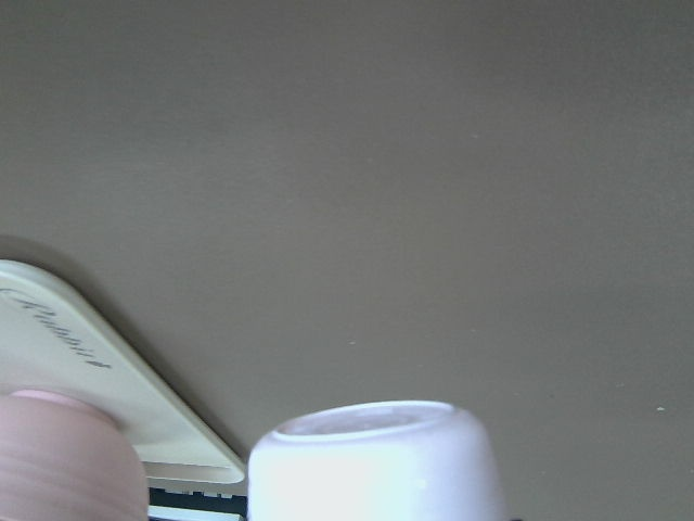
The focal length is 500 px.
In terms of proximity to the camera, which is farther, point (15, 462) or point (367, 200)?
point (15, 462)

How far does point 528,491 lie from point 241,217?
1.143ft

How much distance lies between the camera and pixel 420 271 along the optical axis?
224mm

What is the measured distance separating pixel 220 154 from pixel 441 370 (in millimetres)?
175

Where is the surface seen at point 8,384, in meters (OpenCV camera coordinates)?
(-0.257, 0.092, 0.380)

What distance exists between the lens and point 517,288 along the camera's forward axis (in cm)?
22.4

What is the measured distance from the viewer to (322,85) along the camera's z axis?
16.0cm

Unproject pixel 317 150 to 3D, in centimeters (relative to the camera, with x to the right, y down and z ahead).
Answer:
(-1.1, -4.0, 18.0)

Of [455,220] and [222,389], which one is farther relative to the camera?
[222,389]

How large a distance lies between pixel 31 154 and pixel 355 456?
0.613 ft

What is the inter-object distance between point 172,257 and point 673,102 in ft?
0.678

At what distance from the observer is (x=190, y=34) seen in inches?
6.00

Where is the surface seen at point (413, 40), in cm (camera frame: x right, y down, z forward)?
(1.9, -6.4, 14.5)

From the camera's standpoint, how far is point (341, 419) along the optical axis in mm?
107

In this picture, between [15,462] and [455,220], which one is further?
[15,462]

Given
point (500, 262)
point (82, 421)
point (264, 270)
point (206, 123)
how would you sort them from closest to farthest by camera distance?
1. point (206, 123)
2. point (500, 262)
3. point (264, 270)
4. point (82, 421)

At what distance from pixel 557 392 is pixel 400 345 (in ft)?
0.320

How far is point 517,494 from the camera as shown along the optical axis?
422 millimetres

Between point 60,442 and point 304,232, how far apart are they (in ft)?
0.841

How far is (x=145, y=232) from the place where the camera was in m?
0.228

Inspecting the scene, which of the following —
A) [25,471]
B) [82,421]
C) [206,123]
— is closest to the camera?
[206,123]

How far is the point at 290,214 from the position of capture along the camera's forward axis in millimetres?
207

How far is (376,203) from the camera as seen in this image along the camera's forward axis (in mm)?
196
